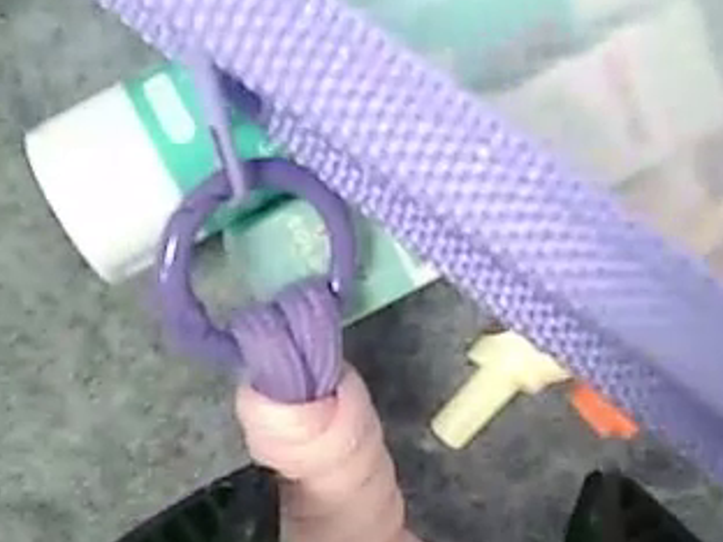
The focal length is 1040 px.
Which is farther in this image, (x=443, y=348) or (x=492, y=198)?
(x=443, y=348)

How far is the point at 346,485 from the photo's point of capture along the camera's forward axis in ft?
0.414

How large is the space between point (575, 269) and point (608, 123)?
0.132 feet

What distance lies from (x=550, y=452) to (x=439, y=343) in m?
0.023

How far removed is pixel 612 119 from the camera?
0.414 feet

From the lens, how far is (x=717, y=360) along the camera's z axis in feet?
0.307

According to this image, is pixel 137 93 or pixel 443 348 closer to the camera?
pixel 137 93

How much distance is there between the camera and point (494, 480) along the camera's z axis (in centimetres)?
14.8

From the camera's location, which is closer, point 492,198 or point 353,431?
point 492,198

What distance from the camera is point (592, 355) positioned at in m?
0.109

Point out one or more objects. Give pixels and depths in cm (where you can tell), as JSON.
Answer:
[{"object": "pouch", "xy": [413, 147], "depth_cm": 9.0}, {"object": "green-and-white glue stick", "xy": [100, 179], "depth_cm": 11.5}, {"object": "purple ring", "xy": [256, 265]}]

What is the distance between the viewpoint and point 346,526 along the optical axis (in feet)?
0.418

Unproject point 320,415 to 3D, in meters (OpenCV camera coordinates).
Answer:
(-0.005, 0.017, 0.122)

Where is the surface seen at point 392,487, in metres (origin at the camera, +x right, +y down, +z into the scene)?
(0.004, 0.028, 0.131)

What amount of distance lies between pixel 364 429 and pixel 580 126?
0.146ft

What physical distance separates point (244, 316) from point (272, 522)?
27mm

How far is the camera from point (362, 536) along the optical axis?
5.01 inches

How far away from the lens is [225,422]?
0.141m
